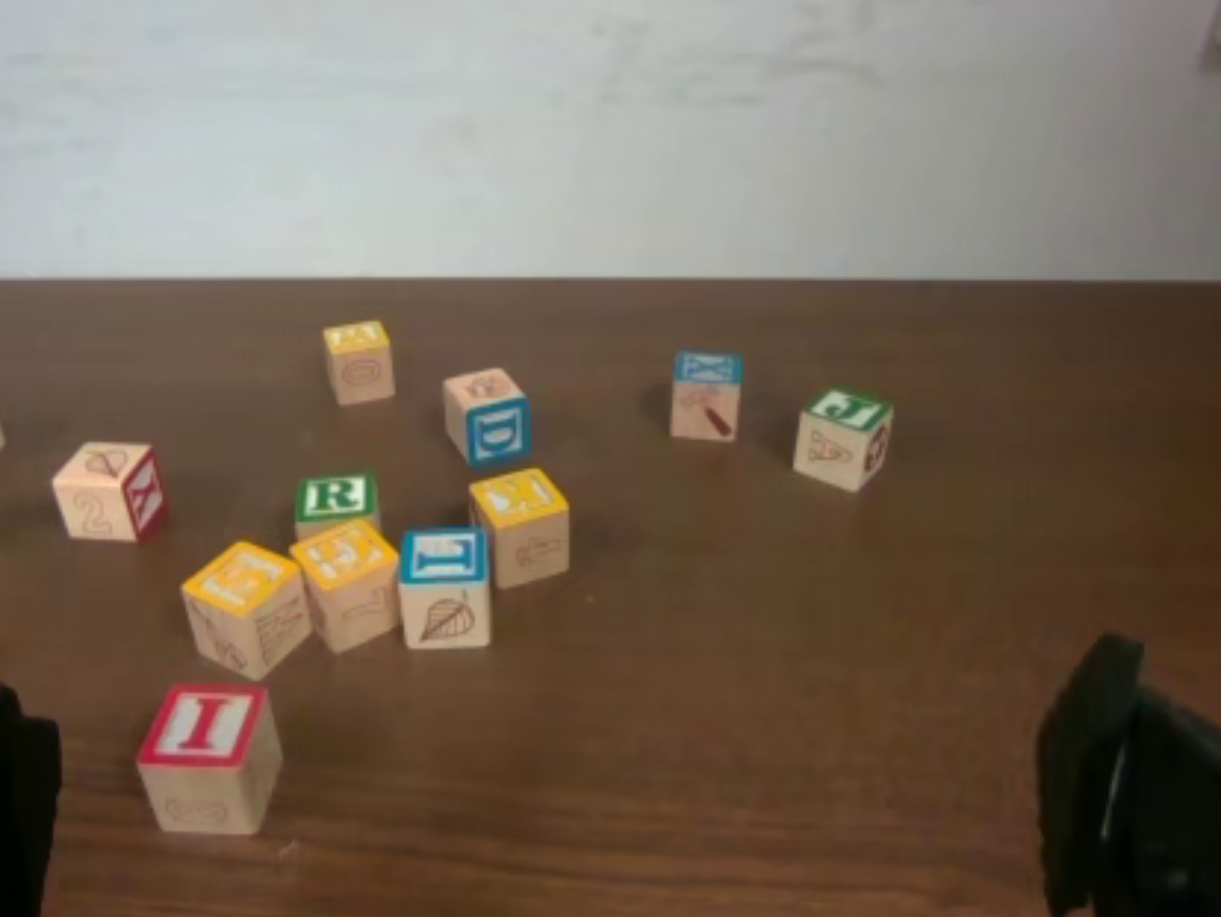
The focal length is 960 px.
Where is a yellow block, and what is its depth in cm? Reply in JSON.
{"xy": [249, 570], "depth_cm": 33.7}
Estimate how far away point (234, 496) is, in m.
0.429
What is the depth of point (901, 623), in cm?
34.4
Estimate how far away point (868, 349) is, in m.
0.527
